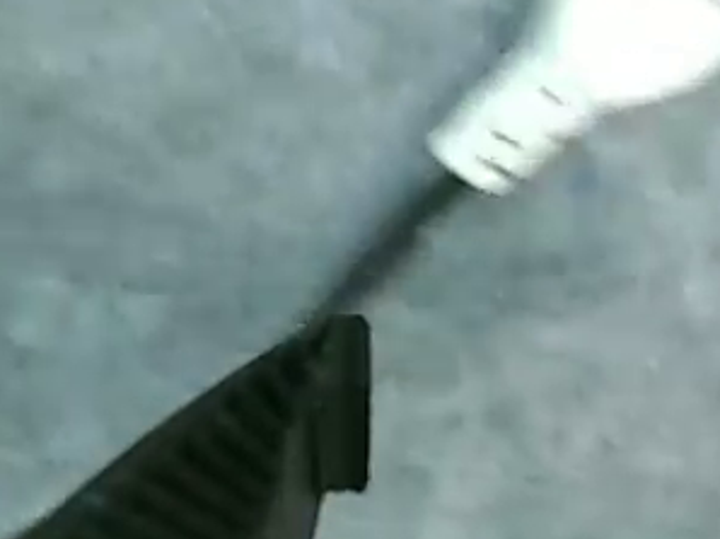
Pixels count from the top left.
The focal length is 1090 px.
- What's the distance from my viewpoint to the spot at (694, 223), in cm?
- 13.7 cm.
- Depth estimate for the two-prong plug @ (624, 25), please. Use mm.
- 112 mm.
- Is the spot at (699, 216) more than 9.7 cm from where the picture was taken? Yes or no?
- Yes.
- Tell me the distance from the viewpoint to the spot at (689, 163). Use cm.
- 13.1 cm.
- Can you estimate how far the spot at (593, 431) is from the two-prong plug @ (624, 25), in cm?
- 6.9 cm.
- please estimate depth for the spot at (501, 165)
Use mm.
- 133 mm.
